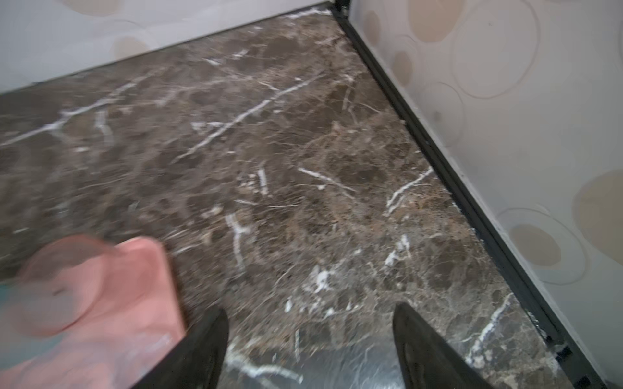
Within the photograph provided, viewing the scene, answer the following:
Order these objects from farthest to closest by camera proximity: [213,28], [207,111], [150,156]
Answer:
[213,28] > [207,111] > [150,156]

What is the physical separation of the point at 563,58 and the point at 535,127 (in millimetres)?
68

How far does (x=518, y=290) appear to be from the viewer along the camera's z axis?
0.273 meters

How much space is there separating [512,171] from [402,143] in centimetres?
14.5

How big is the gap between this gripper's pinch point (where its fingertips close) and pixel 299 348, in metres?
0.181

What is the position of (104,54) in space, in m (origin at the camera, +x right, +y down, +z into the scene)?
(-0.372, -0.233, 0.391)

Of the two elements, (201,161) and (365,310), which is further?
(201,161)

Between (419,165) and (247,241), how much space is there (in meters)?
0.258

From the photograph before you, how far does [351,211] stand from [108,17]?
19.35 inches

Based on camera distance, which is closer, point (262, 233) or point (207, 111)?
point (262, 233)

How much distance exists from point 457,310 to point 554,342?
0.427 feet

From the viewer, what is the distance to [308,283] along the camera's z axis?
261 mm

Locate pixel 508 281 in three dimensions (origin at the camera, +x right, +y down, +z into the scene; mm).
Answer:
(244, 103, 269)

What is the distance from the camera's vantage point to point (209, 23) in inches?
16.51

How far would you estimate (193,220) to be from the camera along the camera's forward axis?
284mm

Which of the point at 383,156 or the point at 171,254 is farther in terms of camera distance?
the point at 383,156

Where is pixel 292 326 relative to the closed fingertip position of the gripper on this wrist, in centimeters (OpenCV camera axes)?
(-2.0, 9.1, 15.1)

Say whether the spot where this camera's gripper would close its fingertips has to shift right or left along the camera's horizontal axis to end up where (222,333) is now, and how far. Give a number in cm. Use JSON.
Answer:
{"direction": "left", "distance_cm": 3.5}

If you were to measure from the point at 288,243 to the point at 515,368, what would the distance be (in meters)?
0.279

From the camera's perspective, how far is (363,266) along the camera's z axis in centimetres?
26.8

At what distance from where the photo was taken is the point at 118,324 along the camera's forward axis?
0.784ft

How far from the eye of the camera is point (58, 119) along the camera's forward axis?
33.3cm

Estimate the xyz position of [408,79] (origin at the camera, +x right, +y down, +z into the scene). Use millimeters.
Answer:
(178, -196, 402)

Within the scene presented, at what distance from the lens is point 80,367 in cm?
22.6

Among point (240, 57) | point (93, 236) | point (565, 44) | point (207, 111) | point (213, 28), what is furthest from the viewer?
point (213, 28)

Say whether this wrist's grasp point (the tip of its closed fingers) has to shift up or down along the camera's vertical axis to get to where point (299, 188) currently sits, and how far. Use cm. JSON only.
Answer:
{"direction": "up", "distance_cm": 5.6}

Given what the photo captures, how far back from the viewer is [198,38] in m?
0.406
